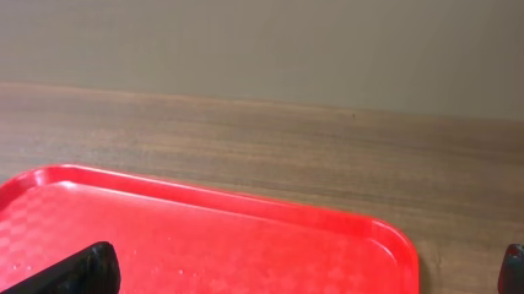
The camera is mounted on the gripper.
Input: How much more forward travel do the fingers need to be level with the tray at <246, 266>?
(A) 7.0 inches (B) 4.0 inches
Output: (A)
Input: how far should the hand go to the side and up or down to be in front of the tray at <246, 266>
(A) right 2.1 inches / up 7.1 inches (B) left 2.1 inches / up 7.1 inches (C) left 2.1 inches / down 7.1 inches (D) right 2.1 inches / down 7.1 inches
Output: (C)
